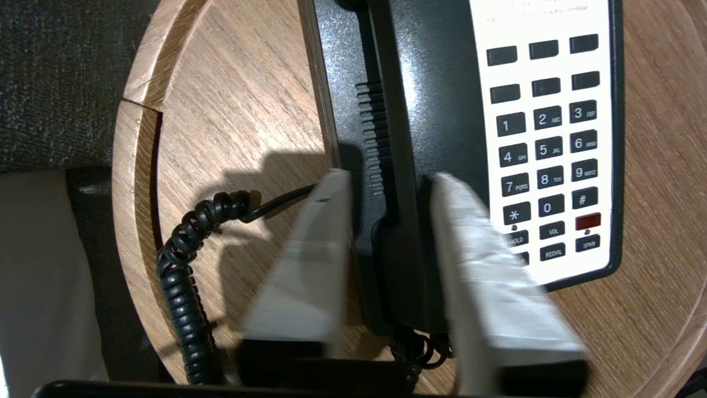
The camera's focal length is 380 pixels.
more distant: the spot at pixel (427, 282) or the spot at pixel (82, 123):
The spot at pixel (82, 123).
the handset at (410, 163) depth value:
6.1 in.
the spot at pixel (94, 337) camera distance:
17.2 in.
the keys at (550, 145) distance from lens:
7.2 in.
farther from camera (the spot at pixel (653, 241) vs the spot at pixel (132, 166)):
The spot at pixel (653, 241).
camera range to the spot at pixel (10, 79):
11.6 in.
